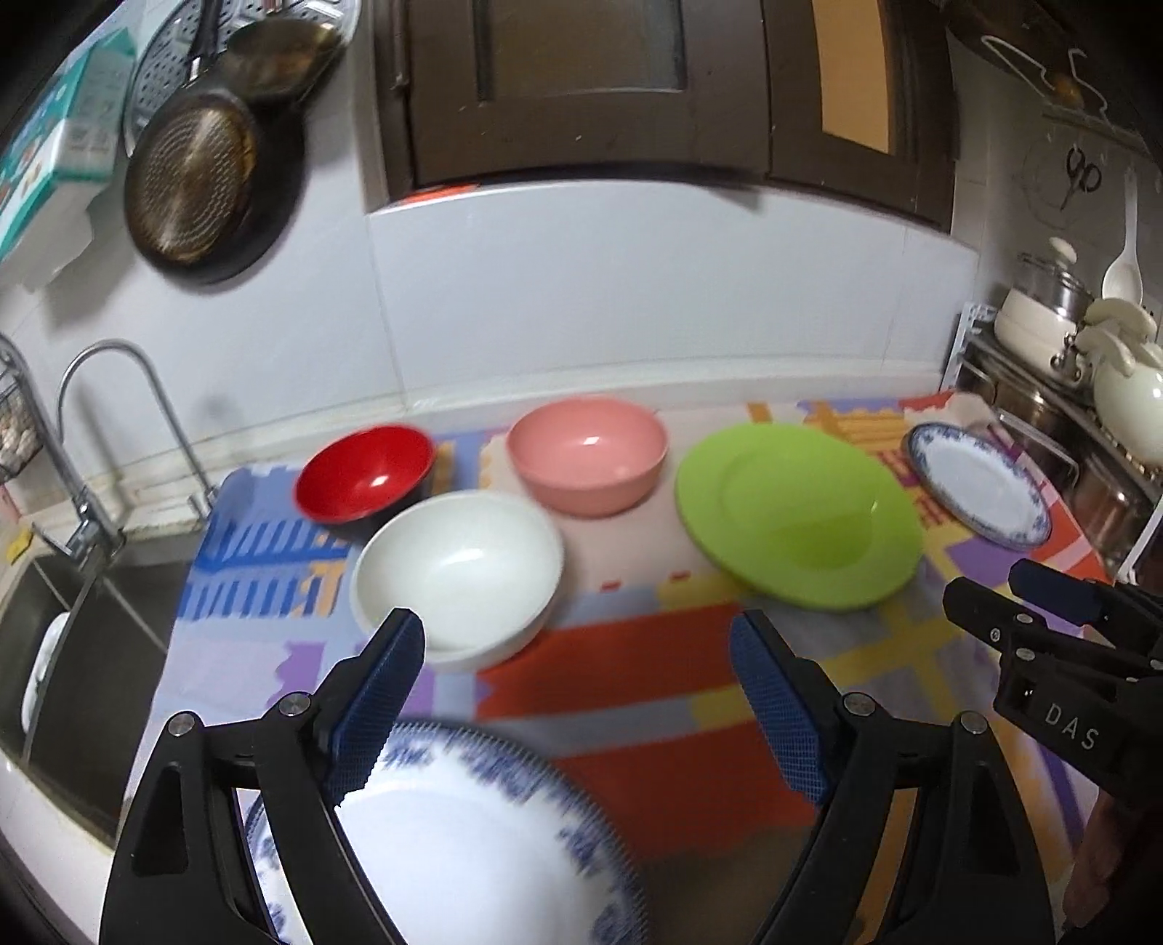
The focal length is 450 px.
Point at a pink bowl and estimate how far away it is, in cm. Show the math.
Position in the image: (587, 457)
Opposite edges: (510, 456), (664, 456)
Apparent size = 664 − 510 = 154 px
Physical size ≈ 11.8 cm
Distance = focal length × physical size / apparent size = 450 × 11.8 / 154 = 34.5 cm
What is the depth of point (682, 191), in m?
0.32
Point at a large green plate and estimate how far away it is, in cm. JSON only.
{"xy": [785, 507], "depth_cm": 33.3}
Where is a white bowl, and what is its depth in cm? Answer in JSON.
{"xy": [478, 563], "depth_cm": 29.1}
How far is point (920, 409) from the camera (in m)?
0.45
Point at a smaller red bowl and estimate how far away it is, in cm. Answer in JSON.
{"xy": [361, 480], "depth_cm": 34.7}
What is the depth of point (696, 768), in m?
0.19
